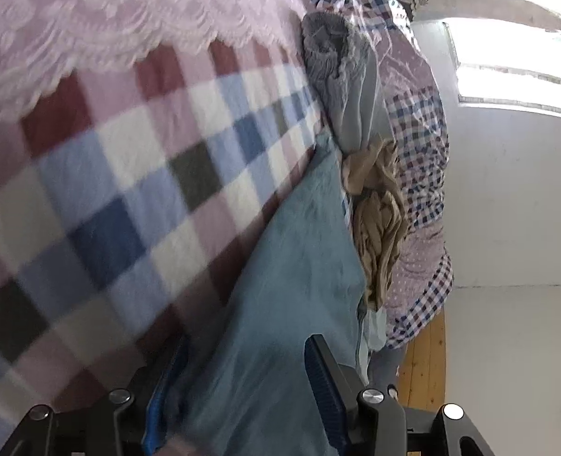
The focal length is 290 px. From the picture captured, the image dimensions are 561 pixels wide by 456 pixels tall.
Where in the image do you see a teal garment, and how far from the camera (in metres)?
(286, 272), 0.169 metres

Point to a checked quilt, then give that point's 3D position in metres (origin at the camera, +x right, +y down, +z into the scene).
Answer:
(419, 143), at (0.469, -0.294, 0.849)

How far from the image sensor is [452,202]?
1.372 metres

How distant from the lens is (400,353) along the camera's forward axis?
3.775 ft

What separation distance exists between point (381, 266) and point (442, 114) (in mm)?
717

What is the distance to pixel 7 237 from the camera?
55 mm

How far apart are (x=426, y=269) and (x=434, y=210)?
0.251m

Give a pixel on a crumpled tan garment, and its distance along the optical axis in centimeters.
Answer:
[377,224], 53.8 centimeters

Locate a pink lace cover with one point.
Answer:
(64,18)

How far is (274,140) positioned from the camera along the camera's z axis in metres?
0.179

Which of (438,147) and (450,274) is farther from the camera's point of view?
(450,274)

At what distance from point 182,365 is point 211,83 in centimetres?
12.9

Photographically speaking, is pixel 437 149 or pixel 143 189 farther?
pixel 437 149

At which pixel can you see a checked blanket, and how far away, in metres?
[101, 189], 0.079 metres

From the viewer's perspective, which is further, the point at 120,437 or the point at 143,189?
the point at 143,189

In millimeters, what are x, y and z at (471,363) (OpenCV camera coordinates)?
(1085, 675, 1167)

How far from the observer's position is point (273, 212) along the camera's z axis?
173 millimetres

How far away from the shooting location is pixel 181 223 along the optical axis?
109mm

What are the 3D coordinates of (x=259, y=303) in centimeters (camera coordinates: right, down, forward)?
(-1.0, 3.7, 13.8)

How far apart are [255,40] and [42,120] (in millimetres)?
146

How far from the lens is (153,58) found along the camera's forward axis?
0.298 ft

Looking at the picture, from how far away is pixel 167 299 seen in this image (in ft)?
0.342
